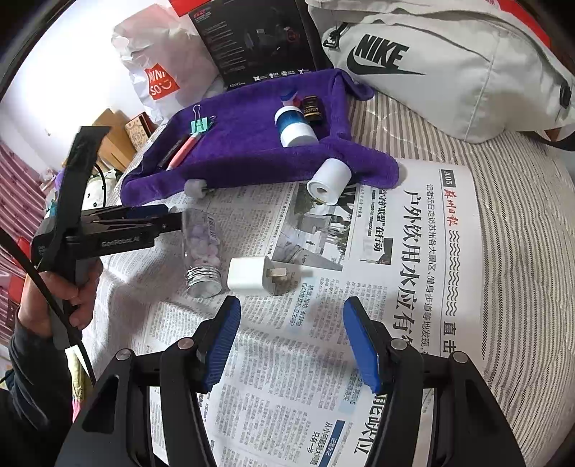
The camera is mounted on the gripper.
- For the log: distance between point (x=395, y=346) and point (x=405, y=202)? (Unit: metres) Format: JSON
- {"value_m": 0.134}
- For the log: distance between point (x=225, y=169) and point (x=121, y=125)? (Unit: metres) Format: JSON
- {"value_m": 0.905}
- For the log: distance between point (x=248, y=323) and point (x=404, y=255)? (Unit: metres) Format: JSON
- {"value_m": 0.129}
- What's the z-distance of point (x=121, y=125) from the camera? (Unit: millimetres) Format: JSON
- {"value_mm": 637}
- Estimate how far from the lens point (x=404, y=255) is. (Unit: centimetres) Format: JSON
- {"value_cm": 15.2}
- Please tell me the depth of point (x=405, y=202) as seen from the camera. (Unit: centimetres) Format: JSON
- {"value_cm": 16.8}
